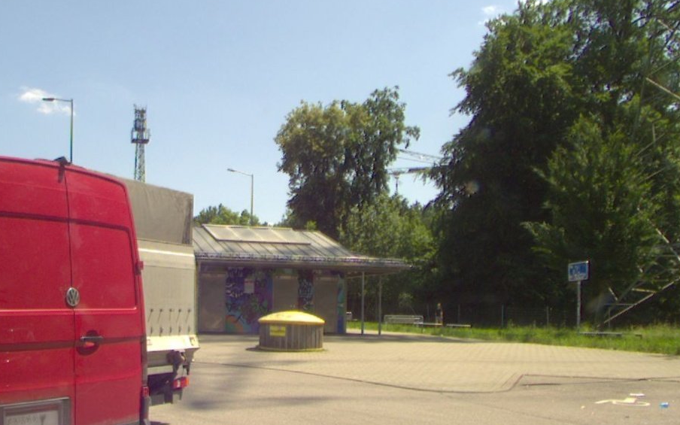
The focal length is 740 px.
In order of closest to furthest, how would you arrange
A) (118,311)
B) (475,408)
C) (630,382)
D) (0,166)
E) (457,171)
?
(0,166) → (118,311) → (475,408) → (630,382) → (457,171)

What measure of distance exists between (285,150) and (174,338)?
184 ft

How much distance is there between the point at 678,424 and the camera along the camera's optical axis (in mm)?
10135

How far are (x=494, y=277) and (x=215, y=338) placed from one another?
3307cm

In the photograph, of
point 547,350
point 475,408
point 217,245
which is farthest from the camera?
point 217,245

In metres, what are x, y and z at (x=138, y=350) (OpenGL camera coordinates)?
(-1.65, -1.08, -5.85)

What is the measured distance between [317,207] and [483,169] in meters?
18.6

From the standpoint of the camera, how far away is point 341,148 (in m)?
67.0

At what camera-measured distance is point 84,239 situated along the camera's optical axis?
5.42 metres

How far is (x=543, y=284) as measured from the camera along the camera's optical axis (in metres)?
51.7

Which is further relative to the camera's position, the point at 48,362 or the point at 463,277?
the point at 463,277

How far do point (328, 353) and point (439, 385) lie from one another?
626 cm

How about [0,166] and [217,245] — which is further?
[217,245]

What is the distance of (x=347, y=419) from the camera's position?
9.77 meters

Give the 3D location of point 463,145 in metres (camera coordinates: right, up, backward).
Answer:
(8.41, 4.41, -55.88)

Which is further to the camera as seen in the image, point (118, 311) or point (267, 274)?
point (267, 274)

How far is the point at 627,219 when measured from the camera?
33.4 meters

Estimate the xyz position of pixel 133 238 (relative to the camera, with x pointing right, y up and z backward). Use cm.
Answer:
(-172, -19, -600)

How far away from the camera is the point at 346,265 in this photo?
2894cm

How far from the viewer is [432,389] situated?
13688 mm

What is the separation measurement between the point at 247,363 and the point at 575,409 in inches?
339

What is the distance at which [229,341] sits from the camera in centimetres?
2434

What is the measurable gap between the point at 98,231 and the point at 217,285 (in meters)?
23.5
